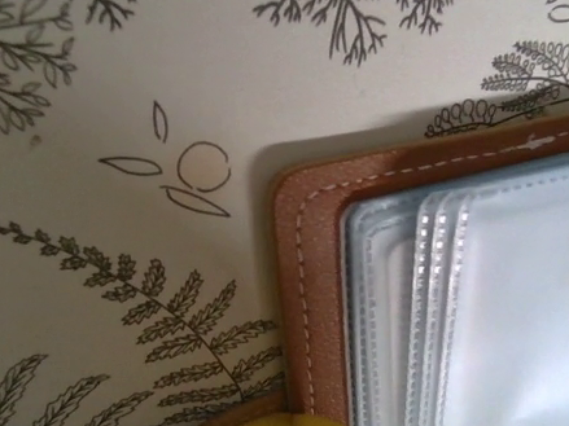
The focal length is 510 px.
Q: Give me the depth of the holder seen at <310, 251>.
A: Around 7.6 centimetres.
Q: What distance is point <315, 48> from the camera at?
A: Around 7.0 centimetres.
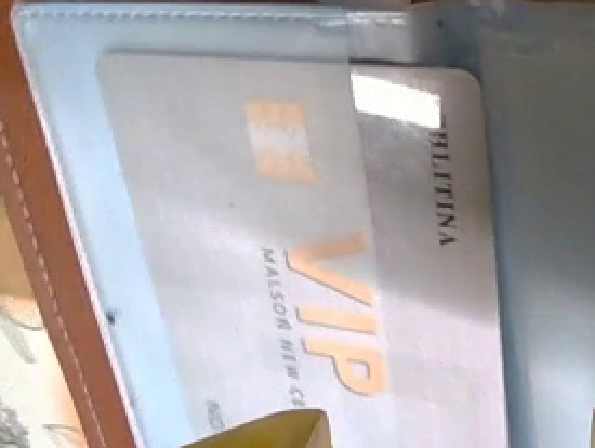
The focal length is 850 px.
Q: Give me the depth of the grey card seen at <306, 275>.
A: Around 12.0 centimetres.
Q: What distance is point <50, 301> from the camera at?
A: Around 15.3 centimetres.
